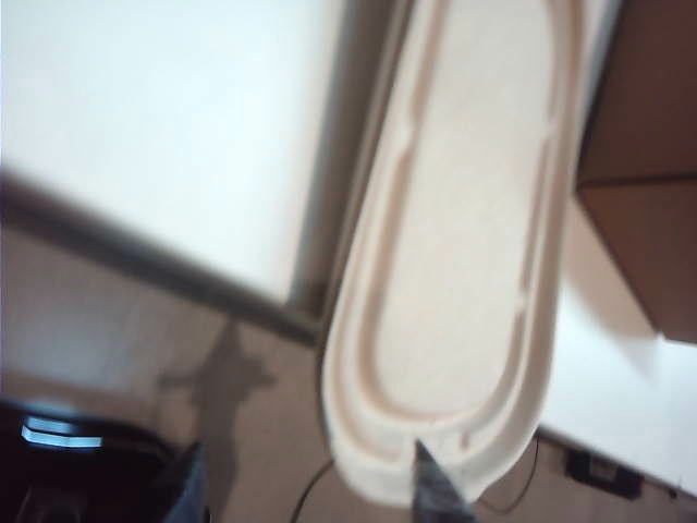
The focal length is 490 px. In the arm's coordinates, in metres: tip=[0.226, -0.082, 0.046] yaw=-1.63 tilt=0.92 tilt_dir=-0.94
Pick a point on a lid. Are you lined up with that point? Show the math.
Lid: at (457, 251)
Where the gripper would land if lowered vertically: (226, 425)
Gap right in the picture ≈ 0.078 m
Gap up in the picture ≈ 0.045 m
Picture right, in the arm's axes = (cos(yaw), sin(yaw)) = (cos(-1.63), sin(-1.63)) = (-0.059, -0.998)
Picture up, in the arm's axes = (-sin(yaw), cos(yaw)) = (0.998, -0.059)
Move = gap right × picture right + gap up × picture up = 0.078 × (-0.059, -0.998) + 0.045 × (0.998, -0.059) = (0.040, -0.080) m
New position = tip + move = (0.226, -0.082) + (0.040, -0.080) = (0.266, -0.162) m
Distance to move = √(0.040² + (-0.080)²) = 0.089 m
Lined up (within 0.02 m)? 0.089 ≥ 0.02, so no
